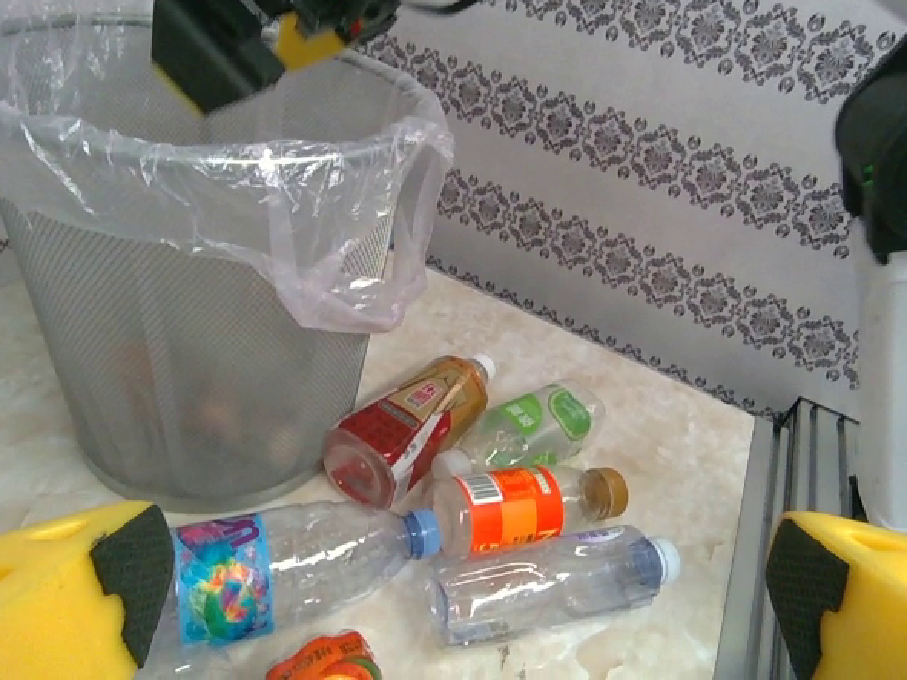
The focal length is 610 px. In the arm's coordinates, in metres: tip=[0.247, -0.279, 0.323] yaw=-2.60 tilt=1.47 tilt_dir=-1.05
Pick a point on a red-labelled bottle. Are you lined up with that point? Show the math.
Red-labelled bottle: at (395, 435)
Where the gripper would land if lowered straight down: below the image
Offset right in the image ≈ -0.007 m
Offset up in the image ≈ 0.267 m
Image right, in the arm's axes = (cos(yaw), sin(yaw)) = (cos(-2.60), sin(-2.60)) = (-0.857, -0.516)
Image up, in the arm's axes = (-sin(yaw), cos(yaw)) = (0.516, -0.857)
Move = offset right · image right + offset up · image up = -0.007 · (-0.857, -0.516) + 0.267 · (0.516, -0.857) = (0.144, -0.225) m
New position = tip + move = (0.247, -0.279) + (0.144, -0.225) = (0.391, -0.504) m
Length of the move = √(0.144² + (-0.225)²) = 0.267 m
Lined up (within 0.02 m)? 0.267 ≥ 0.02, so no
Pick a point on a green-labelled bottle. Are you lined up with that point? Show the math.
Green-labelled bottle: at (536, 422)
Where the gripper would land if lowered straight down: below the image
Offset right in the image ≈ 0.107 m
Offset up in the image ≈ 0.313 m
Image right, in the arm's axes = (cos(yaw), sin(yaw)) = (cos(-2.60), sin(-2.60)) = (-0.857, -0.516)
Image up, in the arm's axes = (-sin(yaw), cos(yaw)) = (0.516, -0.857)
Move = offset right · image right + offset up · image up = 0.107 · (-0.857, -0.516) + 0.313 · (0.516, -0.857) = (0.070, -0.323) m
New position = tip + move = (0.247, -0.279) + (0.070, -0.323) = (0.317, -0.602) m
Length of the move = √(0.070² + (-0.323)²) = 0.330 m
Lined up (within 0.02 m)? 0.330 ≥ 0.02, so no
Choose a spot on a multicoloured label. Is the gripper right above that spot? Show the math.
Multicoloured label: at (226, 585)
Where the gripper would land if lowered straight down: below the image
Offset right in the image ≈ -0.085 m
Offset up in the image ≈ 0.138 m
Image right, in the arm's axes = (cos(yaw), sin(yaw)) = (cos(-2.60), sin(-2.60)) = (-0.857, -0.516)
Image up, in the arm's axes = (-sin(yaw), cos(yaw)) = (0.516, -0.857)
Move = offset right · image right + offset up · image up = -0.085 · (-0.857, -0.516) + 0.138 · (0.516, -0.857) = (0.144, -0.074) m
New position = tip + move = (0.247, -0.279) + (0.144, -0.074) = (0.391, -0.353) m
Length of the move = √(0.144² + (-0.074)²) = 0.162 m
Lined up (within 0.02 m)? 0.162 ≥ 0.02, so no
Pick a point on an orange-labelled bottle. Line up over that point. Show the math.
Orange-labelled bottle: at (521, 507)
Where the gripper would land if lowered straight down: below the image
Offset right in the image ≈ 0.087 m
Offset up in the image ≈ 0.223 m
Image right, in the arm's axes = (cos(yaw), sin(yaw)) = (cos(-2.60), sin(-2.60)) = (-0.857, -0.516)
Image up, in the arm's axes = (-sin(yaw), cos(yaw)) = (0.516, -0.857)
Move = offset right · image right + offset up · image up = 0.087 · (-0.857, -0.516) + 0.223 · (0.516, -0.857) = (0.041, -0.236) m
New position = tip + move = (0.247, -0.279) + (0.041, -0.236) = (0.288, -0.515) m
Length of the move = √(0.041² + (-0.236)²) = 0.240 m
Lined up before the move (within 0.02 m)? 0.240 ≥ 0.02, so no
